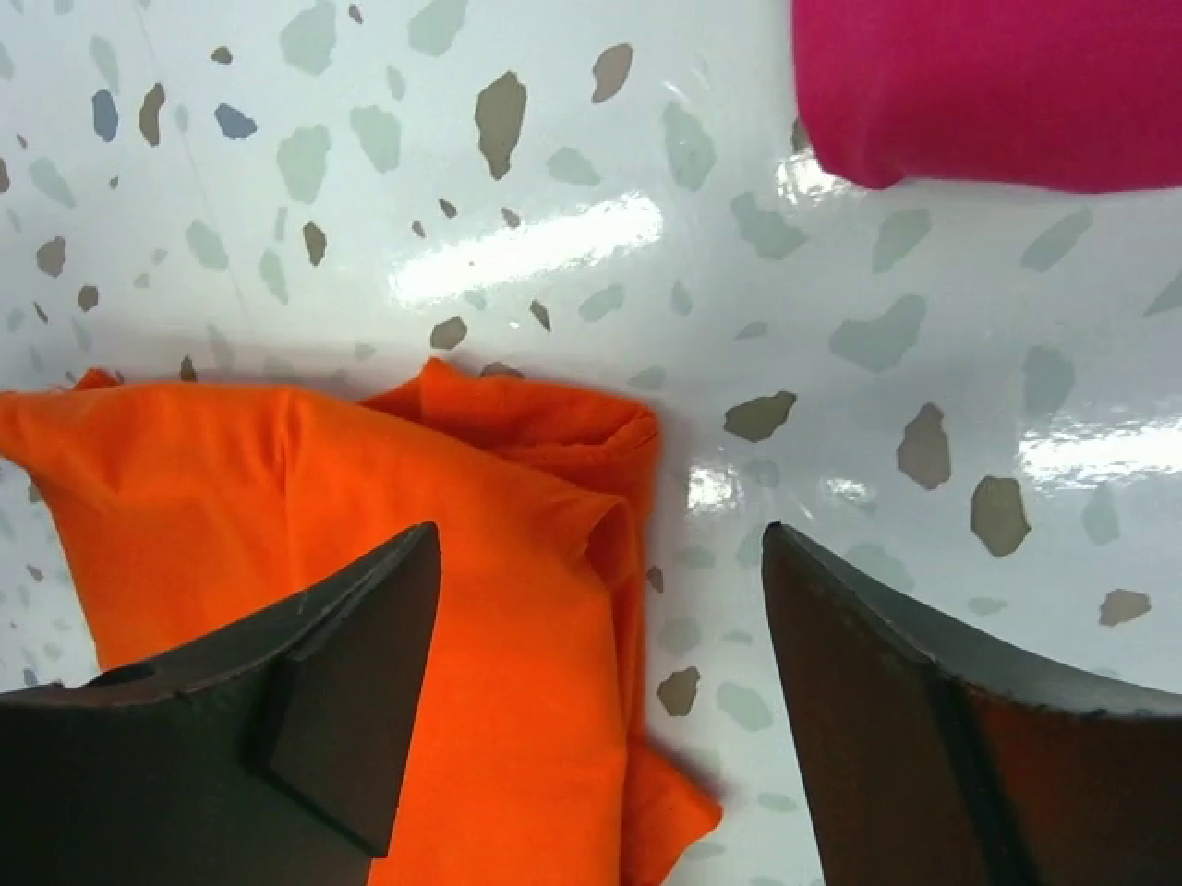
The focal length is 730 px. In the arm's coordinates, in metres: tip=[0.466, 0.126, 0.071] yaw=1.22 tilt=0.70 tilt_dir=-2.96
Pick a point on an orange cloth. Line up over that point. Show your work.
Orange cloth: pixel (204, 502)
Going straight down, the gripper lands at: (681, 467)
Offset right in the image ≈ -0.134 m
Offset up in the image ≈ -0.015 m
Image right, in the arm's axes = (cos(yaw), sin(yaw)) = (cos(1.22), sin(1.22)) = (0.344, 0.939)
Image up, in the arm's axes = (-sin(yaw), cos(yaw)) = (-0.939, 0.344)
Move = offset right × image right + offset up × image up = -0.134 × (0.344, 0.939) + (-0.015) × (-0.939, 0.344) = (-0.032, -0.131) m
Target = tip + move = (0.466, 0.126) + (-0.032, -0.131) = (0.434, -0.005) m
Distance to move = √((-0.032)² + (-0.131)²) = 0.135 m
Lined up to begin with (within 0.02 m)? 0.135 ≥ 0.02, so no
